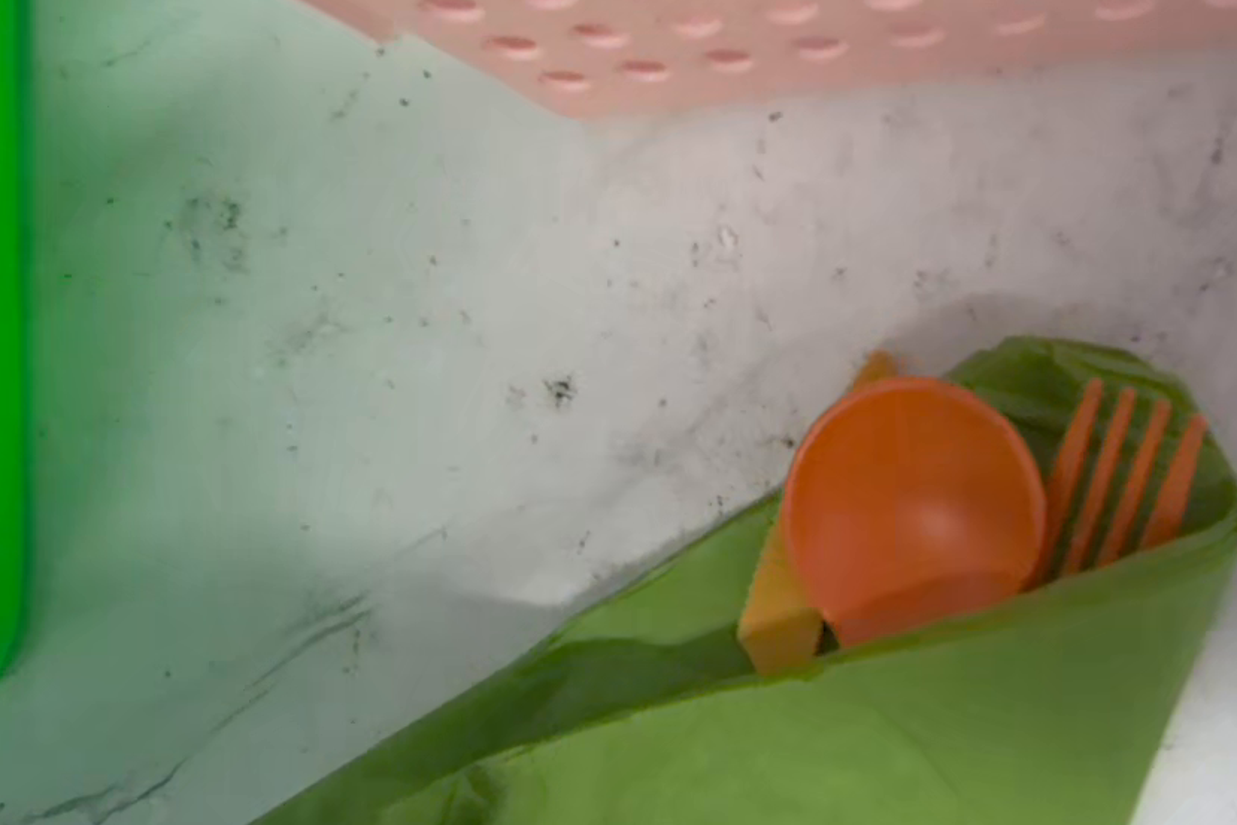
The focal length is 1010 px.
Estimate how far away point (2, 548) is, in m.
0.229
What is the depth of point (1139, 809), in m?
0.159
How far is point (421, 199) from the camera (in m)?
0.209
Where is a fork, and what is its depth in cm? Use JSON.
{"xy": [1079, 428], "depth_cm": 15.3}
